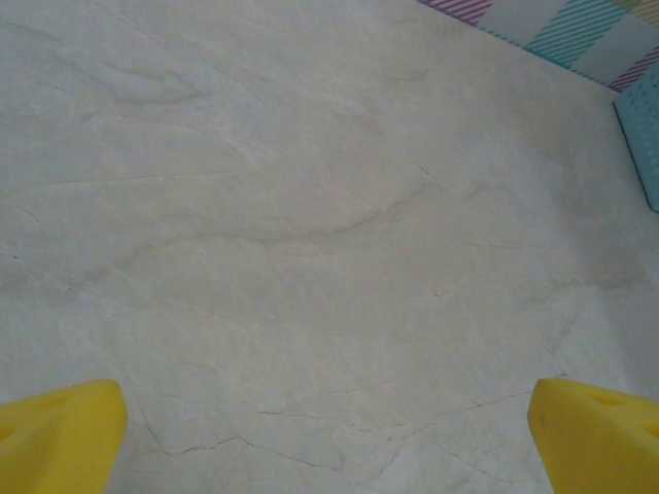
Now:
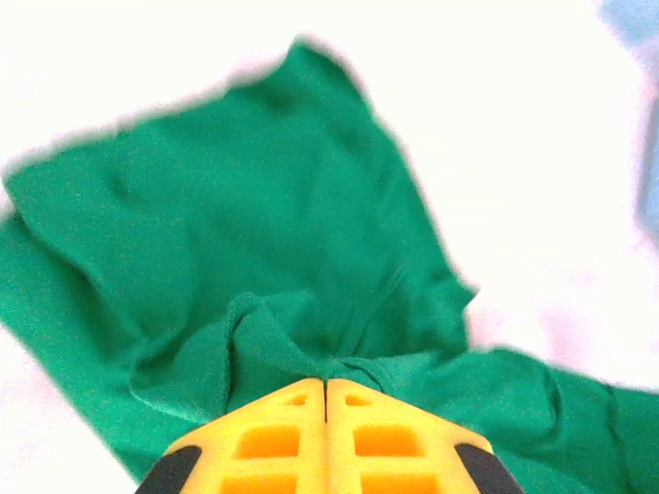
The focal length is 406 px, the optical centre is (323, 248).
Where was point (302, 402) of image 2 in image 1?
moved
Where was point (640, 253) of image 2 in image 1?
out of view
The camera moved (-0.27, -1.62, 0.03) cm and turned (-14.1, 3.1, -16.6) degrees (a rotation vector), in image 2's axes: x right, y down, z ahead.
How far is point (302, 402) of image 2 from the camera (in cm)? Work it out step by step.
Same point in image 1: it moved, so can't triangulate
Estimated depth ≈ 8.1 cm
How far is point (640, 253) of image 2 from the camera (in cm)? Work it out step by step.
Same point in image 1: out of view, so can't triangulate
Estimated depth ≈ 49.3 cm
